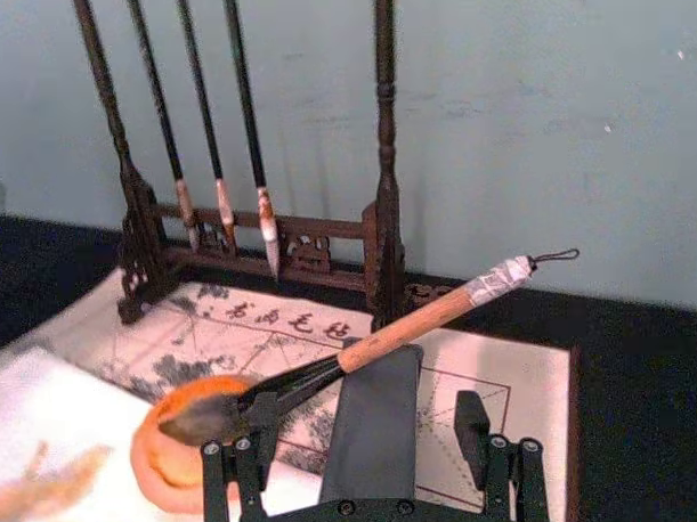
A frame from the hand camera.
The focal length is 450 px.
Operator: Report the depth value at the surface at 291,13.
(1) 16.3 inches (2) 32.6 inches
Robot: (1)
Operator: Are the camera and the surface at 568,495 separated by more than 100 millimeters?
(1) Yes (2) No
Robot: (1)
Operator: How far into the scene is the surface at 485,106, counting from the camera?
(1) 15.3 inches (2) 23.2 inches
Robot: (1)
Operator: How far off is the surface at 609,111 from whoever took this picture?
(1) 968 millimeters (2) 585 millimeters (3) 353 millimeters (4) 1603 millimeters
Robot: (3)
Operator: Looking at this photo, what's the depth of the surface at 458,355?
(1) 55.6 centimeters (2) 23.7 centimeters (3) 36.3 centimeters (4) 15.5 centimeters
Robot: (3)
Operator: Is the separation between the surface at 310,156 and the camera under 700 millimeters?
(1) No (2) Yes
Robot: (2)
